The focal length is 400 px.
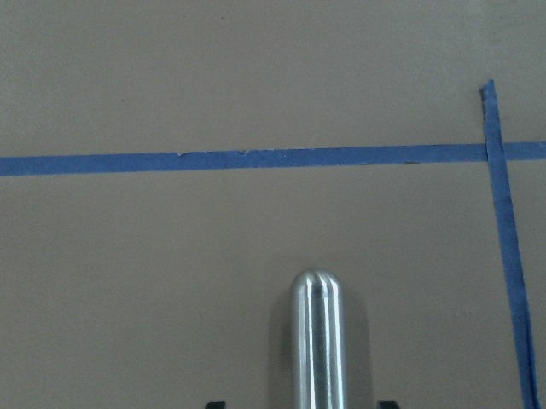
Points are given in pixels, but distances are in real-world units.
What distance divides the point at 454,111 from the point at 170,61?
156 millimetres

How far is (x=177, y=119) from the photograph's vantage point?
0.208 m

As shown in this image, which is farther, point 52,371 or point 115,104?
point 115,104

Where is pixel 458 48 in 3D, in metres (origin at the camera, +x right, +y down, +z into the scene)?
(0.103, -0.088, 0.221)

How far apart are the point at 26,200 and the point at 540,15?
299mm

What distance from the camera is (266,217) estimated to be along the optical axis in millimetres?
201

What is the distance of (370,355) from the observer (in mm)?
192

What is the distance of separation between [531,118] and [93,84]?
9.34 inches

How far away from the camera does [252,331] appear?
192mm

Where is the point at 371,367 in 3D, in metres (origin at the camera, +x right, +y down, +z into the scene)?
(0.047, 0.077, 0.191)

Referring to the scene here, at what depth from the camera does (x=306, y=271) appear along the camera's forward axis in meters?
0.194

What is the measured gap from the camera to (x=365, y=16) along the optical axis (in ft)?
0.730

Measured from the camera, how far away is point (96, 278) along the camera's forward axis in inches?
7.61

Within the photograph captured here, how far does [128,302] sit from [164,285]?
0.061 feet

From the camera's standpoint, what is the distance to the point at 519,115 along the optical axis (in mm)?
216

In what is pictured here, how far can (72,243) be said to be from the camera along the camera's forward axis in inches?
7.70

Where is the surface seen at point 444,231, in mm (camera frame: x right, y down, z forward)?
(88, 13, 203)

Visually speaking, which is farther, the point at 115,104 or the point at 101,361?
the point at 115,104

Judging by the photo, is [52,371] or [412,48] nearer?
[52,371]

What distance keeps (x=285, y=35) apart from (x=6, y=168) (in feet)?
0.530

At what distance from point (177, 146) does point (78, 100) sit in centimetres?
5.8
